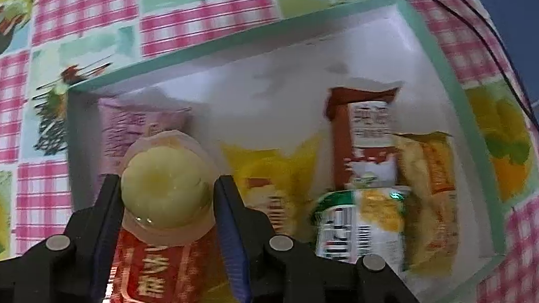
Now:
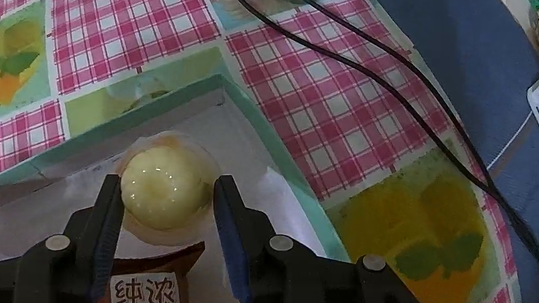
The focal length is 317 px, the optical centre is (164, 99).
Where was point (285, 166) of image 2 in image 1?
[434, 55]
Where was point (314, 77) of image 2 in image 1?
[436, 17]
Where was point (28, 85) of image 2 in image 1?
out of view
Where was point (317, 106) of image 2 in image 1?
[439, 34]
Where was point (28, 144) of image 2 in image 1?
[243, 21]
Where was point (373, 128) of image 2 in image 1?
[468, 56]
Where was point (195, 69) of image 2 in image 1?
out of view
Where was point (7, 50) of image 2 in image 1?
out of view
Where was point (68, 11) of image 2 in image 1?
out of view
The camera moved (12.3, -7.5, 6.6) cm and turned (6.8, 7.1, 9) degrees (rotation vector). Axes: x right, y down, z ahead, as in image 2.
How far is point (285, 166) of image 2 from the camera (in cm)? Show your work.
Same point in image 1: (434, 55)
Lens distortion: too large to triangulate
Depth ≈ 14.3 cm
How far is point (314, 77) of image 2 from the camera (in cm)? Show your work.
Same point in image 1: (436, 17)
Lens distortion: too large to triangulate
Depth ≈ 18.6 cm
